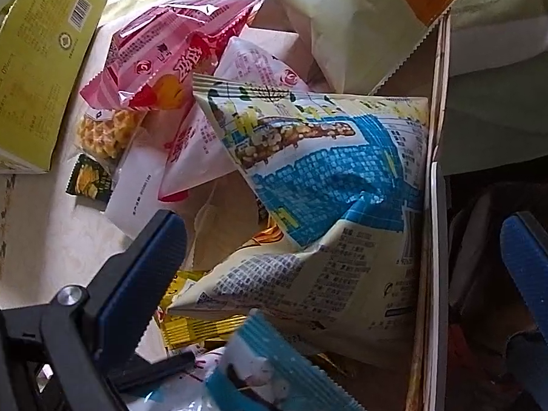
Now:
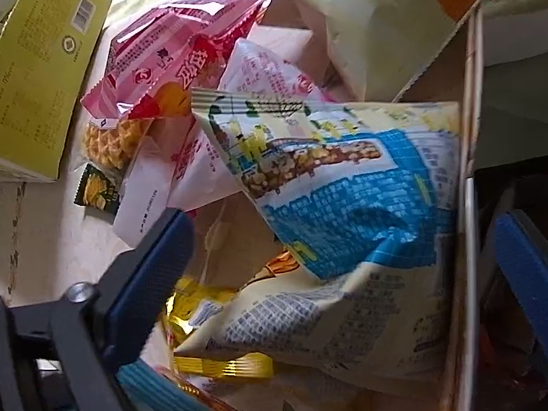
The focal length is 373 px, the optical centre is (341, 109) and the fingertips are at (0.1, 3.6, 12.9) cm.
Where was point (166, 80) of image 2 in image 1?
[164, 72]
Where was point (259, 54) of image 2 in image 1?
[251, 50]
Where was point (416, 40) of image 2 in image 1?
[391, 41]
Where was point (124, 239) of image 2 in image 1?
[116, 223]
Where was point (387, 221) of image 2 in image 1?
[359, 186]
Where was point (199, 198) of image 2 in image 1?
[192, 179]
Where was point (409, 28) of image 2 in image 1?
[385, 31]
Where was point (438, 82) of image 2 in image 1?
[410, 81]
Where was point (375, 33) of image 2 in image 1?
[355, 33]
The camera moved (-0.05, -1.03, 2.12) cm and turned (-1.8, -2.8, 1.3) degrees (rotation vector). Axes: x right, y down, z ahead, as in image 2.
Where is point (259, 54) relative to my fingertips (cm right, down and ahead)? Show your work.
Same point in image 1: (251, 50)
Lens distortion: small
Corrected for the turn = (251, 50) rotated by (1.8, 2.8, -1.3) degrees = (268, 40)
Disparity in y = 40 - 54 = -14 px
Pixels from centre = 40 - 109 = -69 px
Depth = (focal length × move down - pixels from centre × move ahead) / disparity = (373 × (-1.03) - (-69) × 2.12) / (-14) = (-384.19 - (-146.28)) / (-14) = -237.91 / (-14) = 17.0 cm
Right of the camera = (x - centre x) × depth / focal length = (259 - 341) × 17.0 / 373 = -3.7 cm
Down from the camera = (y - centre y) × depth / focal length = (54 - 109) × 17.0 / 373 = -2.5 cm
From the fingertips = (right, down, depth) - fingertips = (-3.7, -2.5, 17.0) - (0.1, 3.6, 12.9) = (-3.8, -6.1, 4.1) cm
Between the fingers? no
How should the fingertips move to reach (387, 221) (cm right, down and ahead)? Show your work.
Same point in image 1: (359, 186)
Lens distortion: small
Corrected for the turn = (359, 186) rotated by (1.8, 2.8, -1.3) degrees = (379, 173)
Disparity in y = 173 - 221 = -48 px
Pixels from centre = 173 - 109 = 64 px
Depth = (focal length × move down - pixels from centre × move ahead) / disparity = (373 × (-1.03) - 64 × 2.12) / (-48) = (-384.19 - 135.68) / (-48) = -519.87 / (-48) = 10.8 cm
Right of the camera ≈ 1.4 cm
Down from the camera ≈ 3.4 cm
From the fingertips = (right, down, depth) - fingertips = (1.4, 3.4, 10.8) - (0.1, 3.6, 12.9) = (1.3, -0.2, -2.1) cm
Between the fingers? yes
